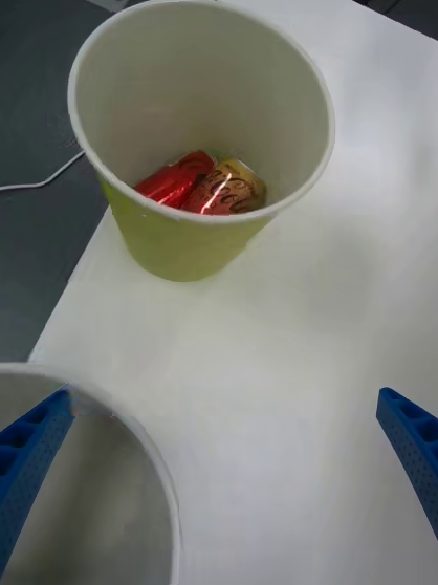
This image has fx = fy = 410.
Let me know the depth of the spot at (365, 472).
49.2 centimeters
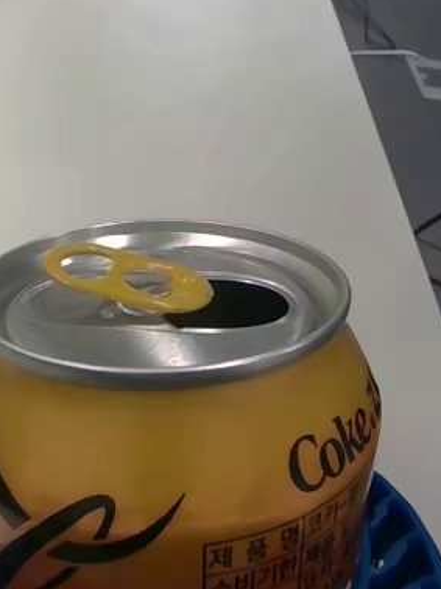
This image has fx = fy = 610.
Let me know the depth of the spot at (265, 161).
35.8 centimeters
